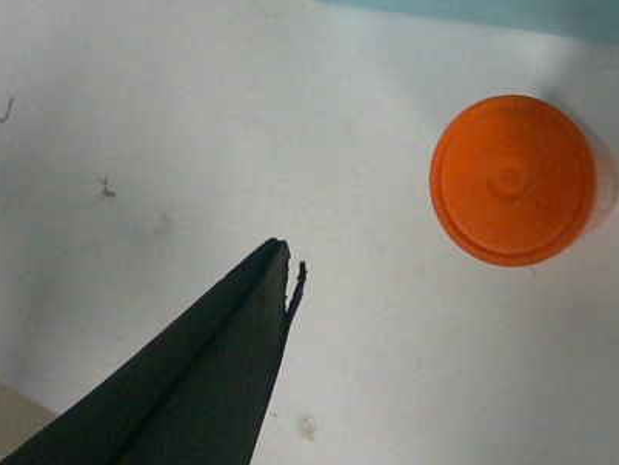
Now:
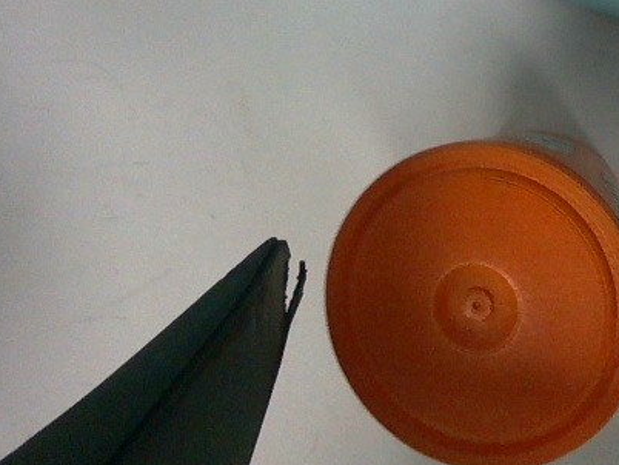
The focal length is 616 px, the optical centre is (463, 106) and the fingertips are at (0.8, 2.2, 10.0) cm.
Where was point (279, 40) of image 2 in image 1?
[373, 85]
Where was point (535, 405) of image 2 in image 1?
[542, 227]
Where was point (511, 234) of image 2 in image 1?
[523, 140]
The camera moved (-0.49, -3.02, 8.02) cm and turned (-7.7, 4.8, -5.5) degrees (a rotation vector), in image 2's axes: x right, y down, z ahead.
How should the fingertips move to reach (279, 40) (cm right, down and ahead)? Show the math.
In image 1: (373, 85)
Lens distortion: small
With the camera's turn undone = (373, 85) rotated by (7.7, -4.8, 5.5) degrees = (324, -11)
Parallax in y = -11 - 40 = -51 px
Pixels from centre = -11 - 106 = -117 px
Depth = (focal length * move down - pixels from centre * move ahead) / parallax = (616 * (-3.02) - (-117) * 8.02) / (-51) = (-1860.32 - (-938.34)) / (-51) = -921.98 / (-51) = 18.1 cm
Right of the camera = (x - centre x) * depth / focal length = (279 - 463) * 18.1 / 616 = -5.4 cm
Down from the camera = (y - centre y) * depth / focal length = (40 - 106) * 18.1 / 616 = -1.9 cm
From the fingertips = (right, down, depth) - fingertips = (-5.4, -1.9, 18.1) - (0.8, 2.2, 10.0) = (-6.2, -4.1, 8.1) cm
Would the fingertips close on that exact spot? no
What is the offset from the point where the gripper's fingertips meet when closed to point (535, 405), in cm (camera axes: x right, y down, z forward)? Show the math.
In image 1: (542, 227)
Lens distortion: small
With the camera's turn undone = (542, 227) rotated by (7.7, -4.8, 5.5) degrees = (481, 147)
Parallax in y = 147 - 405 = -258 px
Pixels from centre = 147 - 106 = 41 px
Depth = (focal length * move down - pixels from centre * move ahead) / parallax = (616 * (-3.02) - 41 * 8.02) / (-258) = (-1860.32 - 328.82) / (-258) = -2189.14 / (-258) = 8.5 cm
Right of the camera = (x - centre x) * depth / focal length = (535 - 463) * 8.5 / 616 = 1.0 cm
Down from the camera = (y - centre y) * depth / focal length = (405 - 106) * 8.5 / 616 = 4.1 cm
From the fingertips = (right, down, depth) - fingertips = (1.0, 4.1, 8.5) - (0.8, 2.2, 10.0) = (0.2, 1.9, -1.5) cm
Would the fingertips close on that exact spot? yes
